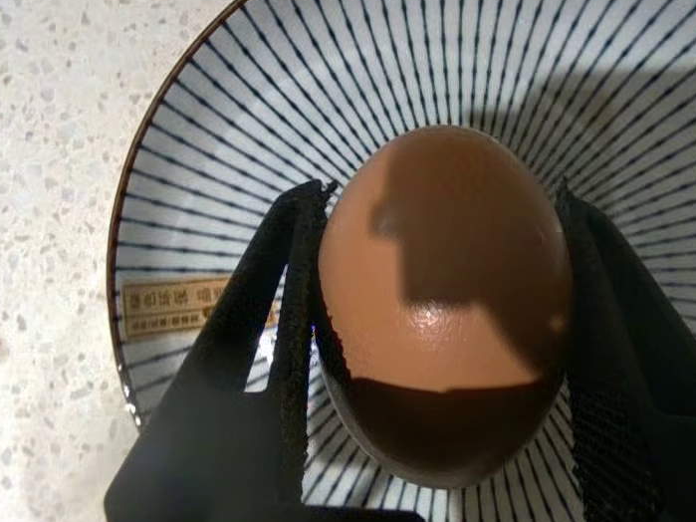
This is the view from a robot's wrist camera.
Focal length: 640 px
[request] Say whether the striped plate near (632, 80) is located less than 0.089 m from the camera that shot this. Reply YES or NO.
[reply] NO.
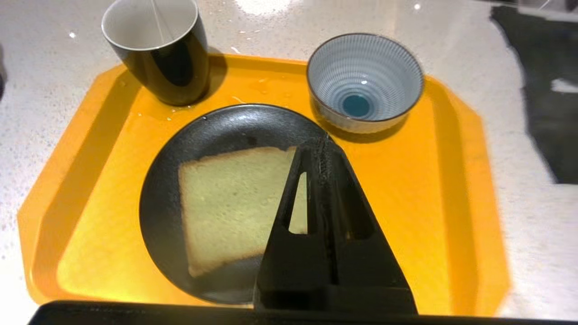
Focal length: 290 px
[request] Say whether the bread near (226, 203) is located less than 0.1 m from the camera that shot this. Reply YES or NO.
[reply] NO.
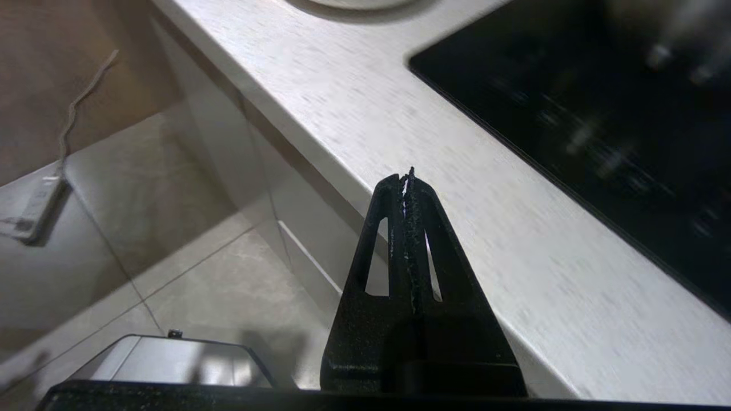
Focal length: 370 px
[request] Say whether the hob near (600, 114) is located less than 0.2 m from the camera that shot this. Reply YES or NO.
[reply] NO.
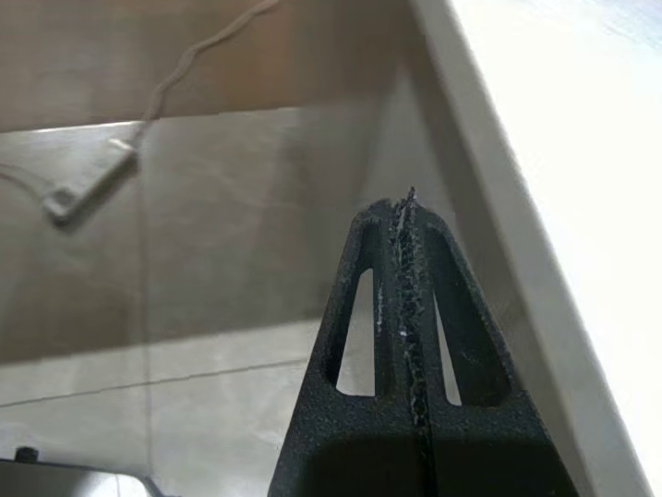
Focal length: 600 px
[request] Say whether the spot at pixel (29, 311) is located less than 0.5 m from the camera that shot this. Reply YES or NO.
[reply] NO.
